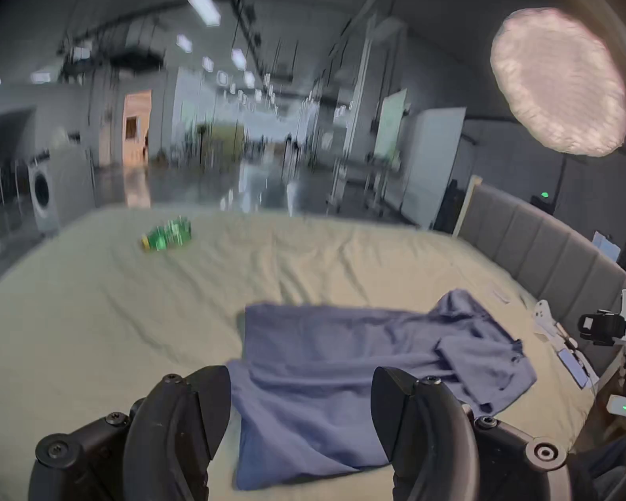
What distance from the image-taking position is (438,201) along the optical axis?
105.35 inches

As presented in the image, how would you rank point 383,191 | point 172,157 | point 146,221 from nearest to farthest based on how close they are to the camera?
point 146,221 < point 383,191 < point 172,157

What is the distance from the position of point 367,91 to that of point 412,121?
2.62m

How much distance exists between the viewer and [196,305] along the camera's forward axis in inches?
15.35

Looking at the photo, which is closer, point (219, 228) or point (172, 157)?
point (219, 228)

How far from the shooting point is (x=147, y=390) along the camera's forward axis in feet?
0.70

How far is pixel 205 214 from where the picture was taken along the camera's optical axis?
85.0 cm

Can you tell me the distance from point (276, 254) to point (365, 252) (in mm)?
305

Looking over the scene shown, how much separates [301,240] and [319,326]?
0.39 metres

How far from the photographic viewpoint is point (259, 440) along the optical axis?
0.643ft

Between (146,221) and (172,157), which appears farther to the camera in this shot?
(172,157)

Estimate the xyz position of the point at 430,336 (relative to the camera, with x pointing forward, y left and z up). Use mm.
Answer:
(421, -257, -180)

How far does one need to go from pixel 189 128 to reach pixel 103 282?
6.89 metres

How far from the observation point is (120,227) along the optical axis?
629mm

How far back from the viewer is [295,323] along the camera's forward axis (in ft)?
1.30

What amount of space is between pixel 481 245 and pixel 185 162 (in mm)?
6727

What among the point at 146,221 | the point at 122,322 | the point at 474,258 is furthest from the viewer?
the point at 474,258

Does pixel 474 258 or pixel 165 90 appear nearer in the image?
pixel 474 258

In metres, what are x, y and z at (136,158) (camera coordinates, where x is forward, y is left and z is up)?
(5.189, 5.357, 2.979)

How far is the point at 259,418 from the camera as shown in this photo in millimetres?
227

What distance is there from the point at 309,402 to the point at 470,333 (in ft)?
1.36

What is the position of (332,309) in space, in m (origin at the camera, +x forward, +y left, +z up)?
(0.451, -0.041, -0.121)

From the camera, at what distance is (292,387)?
0.28 metres
